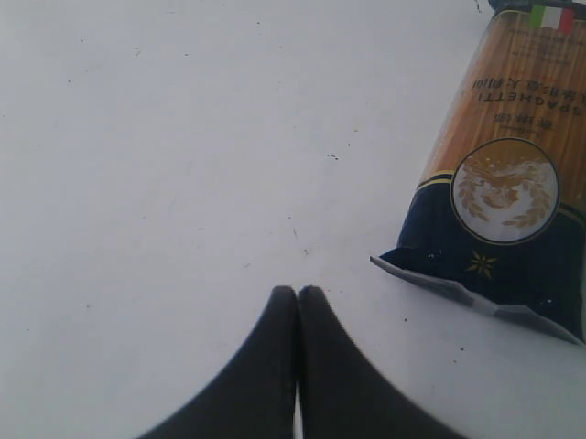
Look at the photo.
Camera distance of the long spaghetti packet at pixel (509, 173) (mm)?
250

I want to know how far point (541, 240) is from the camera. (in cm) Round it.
22

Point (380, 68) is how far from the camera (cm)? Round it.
38

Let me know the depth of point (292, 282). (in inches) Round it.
10

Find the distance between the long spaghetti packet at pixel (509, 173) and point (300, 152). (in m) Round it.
0.14

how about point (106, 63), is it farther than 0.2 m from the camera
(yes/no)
Yes

